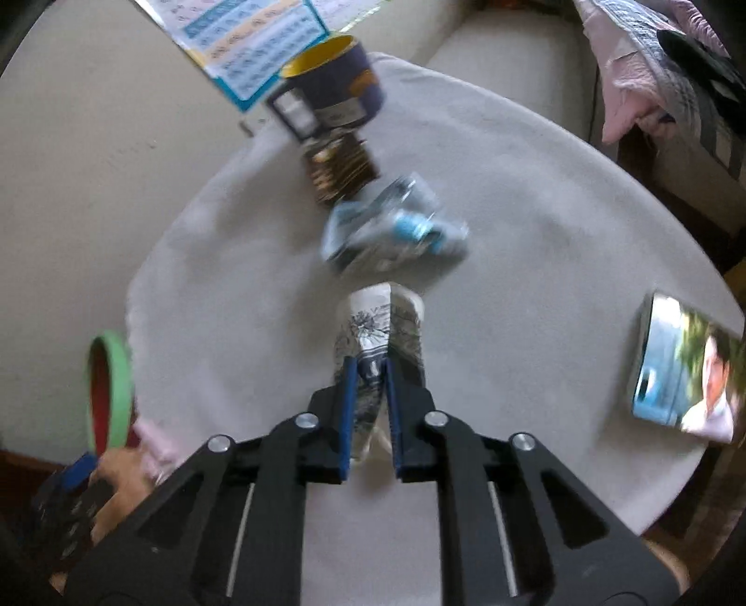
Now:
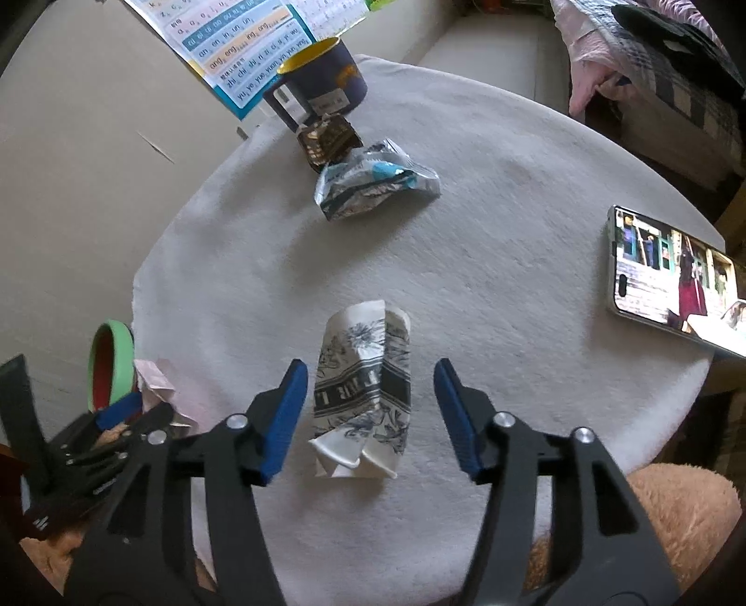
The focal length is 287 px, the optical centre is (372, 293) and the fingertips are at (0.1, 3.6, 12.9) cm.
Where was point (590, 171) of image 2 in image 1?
[630, 238]
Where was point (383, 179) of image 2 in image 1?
[406, 240]
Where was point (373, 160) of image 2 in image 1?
[395, 213]
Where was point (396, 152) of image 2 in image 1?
[420, 197]
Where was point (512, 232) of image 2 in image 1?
[541, 311]
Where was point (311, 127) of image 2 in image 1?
[319, 143]
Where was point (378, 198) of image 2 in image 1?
[399, 258]
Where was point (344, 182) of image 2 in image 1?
[360, 238]
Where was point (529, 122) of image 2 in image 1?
[569, 165]
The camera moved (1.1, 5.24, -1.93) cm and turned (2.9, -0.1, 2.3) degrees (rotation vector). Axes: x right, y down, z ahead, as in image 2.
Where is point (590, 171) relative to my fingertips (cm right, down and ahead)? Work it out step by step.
In image 1: (630, 238)
Lens distortion: too large to triangulate
Estimated depth ≈ 15.1 cm
Right of the camera ≈ 16.1 cm
Down from the camera ≈ -9.0 cm
From the fingertips = (right, down, depth) - fingertips = (16.1, -9.0, 15.1) - (0.1, 3.6, 12.9) = (16.0, -12.6, 2.2) cm
Would the fingertips close on that exact spot? no
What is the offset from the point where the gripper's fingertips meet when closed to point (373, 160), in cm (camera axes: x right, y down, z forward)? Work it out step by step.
In image 1: (395, 213)
Lens distortion: too large to triangulate
Estimated depth ≈ 18.5 cm
Right of the camera ≈ 0.1 cm
Down from the camera ≈ -9.3 cm
From the fingertips = (right, down, depth) - fingertips = (0.1, -9.3, 18.5) - (0.1, 3.6, 12.9) = (0.0, -12.9, 5.6) cm
Would the fingertips close on that exact spot? no
